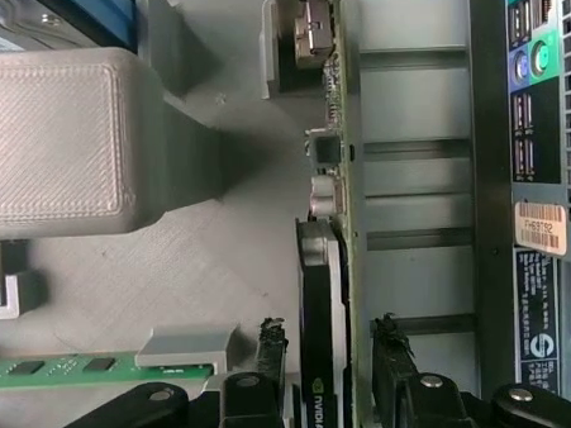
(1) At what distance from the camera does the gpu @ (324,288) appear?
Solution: Estimated at 0.140 m.
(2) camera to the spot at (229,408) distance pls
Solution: Roughly 0.095 m from the viewpoint.
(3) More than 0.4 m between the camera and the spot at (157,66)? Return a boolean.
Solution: False
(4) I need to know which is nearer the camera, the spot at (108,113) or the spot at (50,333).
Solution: The spot at (108,113).
